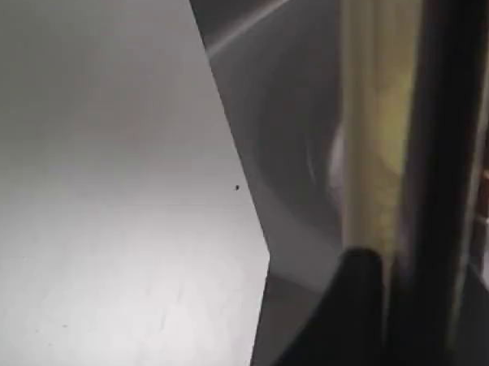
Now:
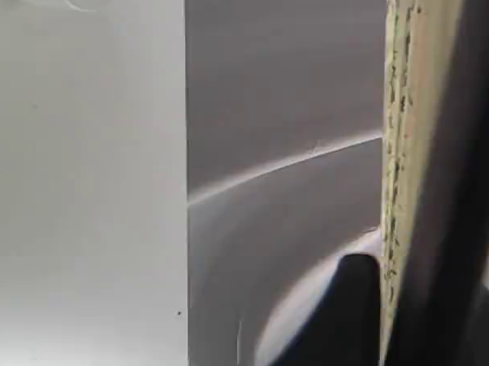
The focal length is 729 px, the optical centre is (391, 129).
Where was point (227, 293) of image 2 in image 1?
[288, 124]
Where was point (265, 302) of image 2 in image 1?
[327, 125]
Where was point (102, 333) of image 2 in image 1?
[147, 257]
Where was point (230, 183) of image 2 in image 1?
[261, 14]
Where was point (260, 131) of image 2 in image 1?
out of view
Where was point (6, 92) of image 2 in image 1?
out of view
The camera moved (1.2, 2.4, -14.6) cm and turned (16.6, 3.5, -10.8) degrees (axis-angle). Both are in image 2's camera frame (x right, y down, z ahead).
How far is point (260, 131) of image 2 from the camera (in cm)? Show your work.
In image 1: out of view, so can't triangulate
Depth by eye ≈ 157.7 cm
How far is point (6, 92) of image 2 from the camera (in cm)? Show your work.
In image 1: out of view, so can't triangulate
Depth by eye ≈ 37.8 cm
